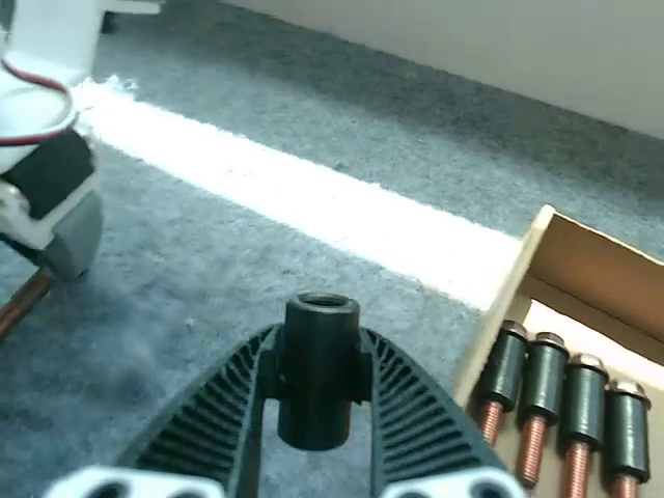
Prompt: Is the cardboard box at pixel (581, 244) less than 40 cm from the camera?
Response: Yes

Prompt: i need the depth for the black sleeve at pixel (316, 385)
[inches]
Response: ~4.6 in

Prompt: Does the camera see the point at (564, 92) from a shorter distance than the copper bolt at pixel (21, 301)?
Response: No

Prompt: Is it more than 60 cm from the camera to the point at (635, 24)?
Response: No

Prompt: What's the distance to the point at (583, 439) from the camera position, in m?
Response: ~0.210 m

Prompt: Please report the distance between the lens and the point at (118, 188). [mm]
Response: ~288 mm

